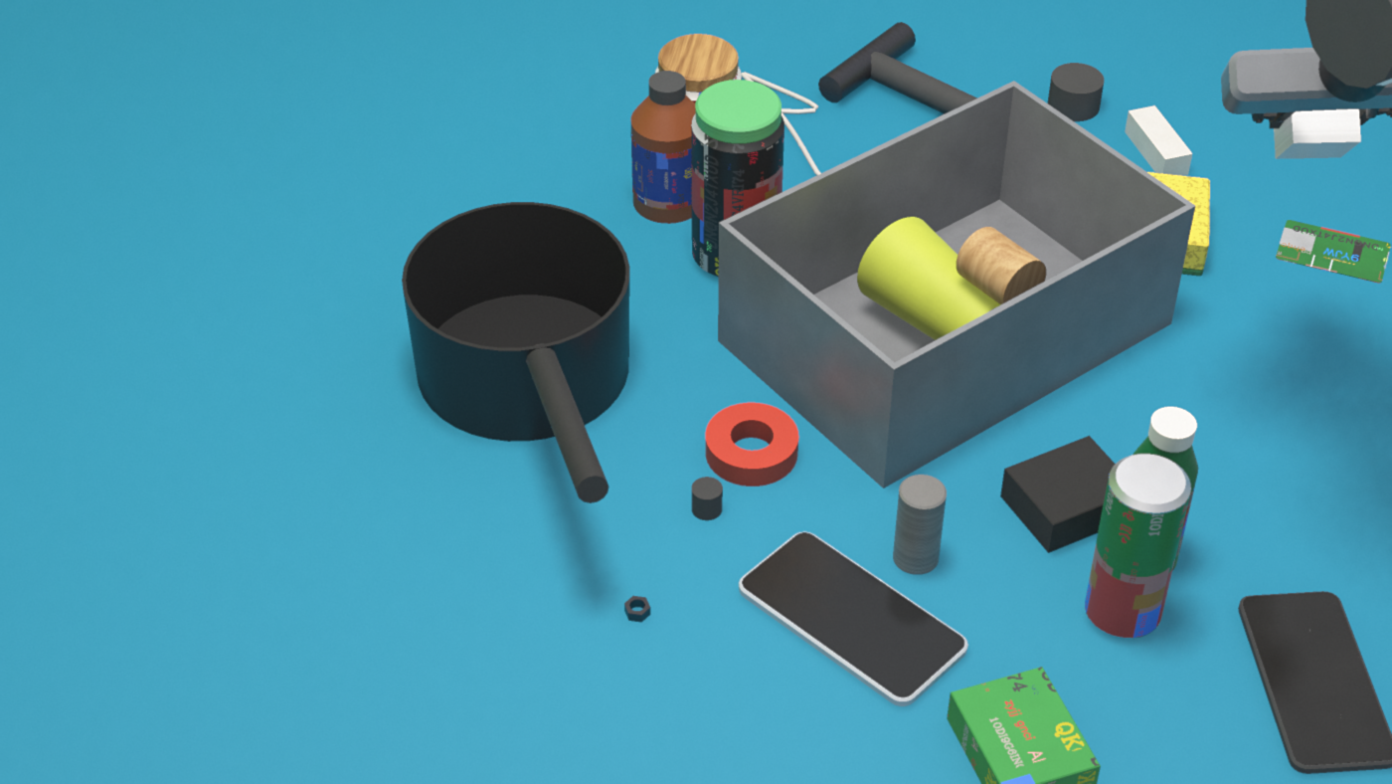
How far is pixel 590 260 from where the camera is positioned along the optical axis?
168.1 centimetres

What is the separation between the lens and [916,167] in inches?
67.66

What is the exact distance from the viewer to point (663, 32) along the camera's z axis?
6.565 ft

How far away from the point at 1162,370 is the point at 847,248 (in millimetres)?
265

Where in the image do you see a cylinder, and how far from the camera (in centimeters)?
(706, 498), 154.2 centimeters

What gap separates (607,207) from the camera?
1815 millimetres

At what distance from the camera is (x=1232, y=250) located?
1.776m

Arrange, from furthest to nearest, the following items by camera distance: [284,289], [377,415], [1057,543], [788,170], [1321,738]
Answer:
[788,170] → [284,289] → [377,415] → [1057,543] → [1321,738]

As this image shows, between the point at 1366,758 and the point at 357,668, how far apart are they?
26.31 inches

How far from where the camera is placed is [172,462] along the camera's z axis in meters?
1.599

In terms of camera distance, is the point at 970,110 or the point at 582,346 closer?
the point at 582,346

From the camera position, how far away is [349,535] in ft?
5.074

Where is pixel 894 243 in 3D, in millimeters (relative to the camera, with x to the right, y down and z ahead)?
(153, -115, 1668)

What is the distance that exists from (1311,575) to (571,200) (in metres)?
0.684

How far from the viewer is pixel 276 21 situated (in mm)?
2013

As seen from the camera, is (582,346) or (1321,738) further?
(582,346)

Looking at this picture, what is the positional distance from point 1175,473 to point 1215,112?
60.6cm

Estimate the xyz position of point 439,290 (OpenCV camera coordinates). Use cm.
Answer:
(-20.0, -7.9, 168.2)
